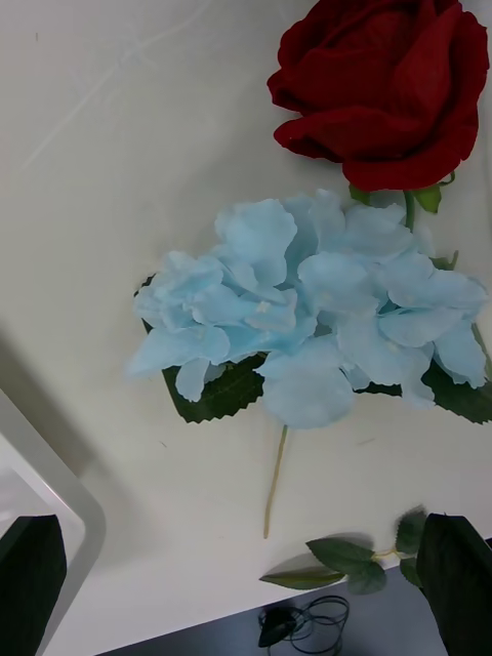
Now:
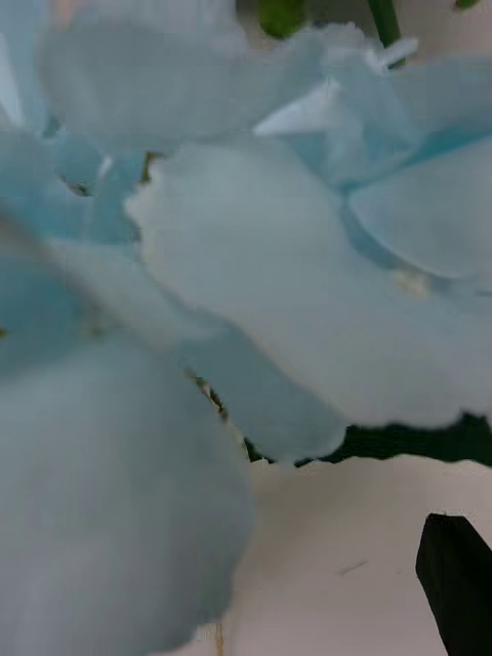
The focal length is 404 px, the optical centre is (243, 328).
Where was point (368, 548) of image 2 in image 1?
[374, 432]
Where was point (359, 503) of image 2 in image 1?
[372, 408]
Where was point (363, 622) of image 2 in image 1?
[368, 472]
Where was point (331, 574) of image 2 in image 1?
[353, 444]
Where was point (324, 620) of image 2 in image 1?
[346, 468]
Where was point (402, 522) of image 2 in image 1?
[395, 420]
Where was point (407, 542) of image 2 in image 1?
[397, 431]
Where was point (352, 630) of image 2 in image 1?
[361, 475]
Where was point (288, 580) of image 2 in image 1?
[329, 445]
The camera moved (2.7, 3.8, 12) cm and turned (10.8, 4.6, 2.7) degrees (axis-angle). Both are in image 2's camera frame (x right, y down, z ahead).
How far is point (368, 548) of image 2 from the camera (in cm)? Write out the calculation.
Same point in image 1: (374, 432)
Lens distortion: small
Without the rotation = (374, 432) rotated by (-10.8, -4.6, -2.7) degrees = (353, 509)
Disparity in y = 509 − 548 = -39 px
Pixels from centre = 509 − 328 = 181 px
Depth = (focal length × move down − pixels from centre × move ahead) ÷ disparity = (404 × 3.8 − 181 × 12) ÷ (-39) = (1535.2 − 2172) ÷ (-39) = -636.8 ÷ (-39) = 16.3 cm
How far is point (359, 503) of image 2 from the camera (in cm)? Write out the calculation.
Same point in image 1: (372, 408)
Lens distortion: small
Without the rotation = (372, 408) rotated by (-10.8, -4.6, -2.7) degrees = (349, 483)
Disparity in y = 483 − 503 = -20 px
Pixels from centre = 483 − 328 = 155 px
Depth = (focal length × move down − pixels from centre × move ahead) ÷ disparity = (404 × 3.8 − 155 × 12) ÷ (-20) = (1535.2 − 1860) ÷ (-20) = -324.8 ÷ (-20) = 16.2 cm
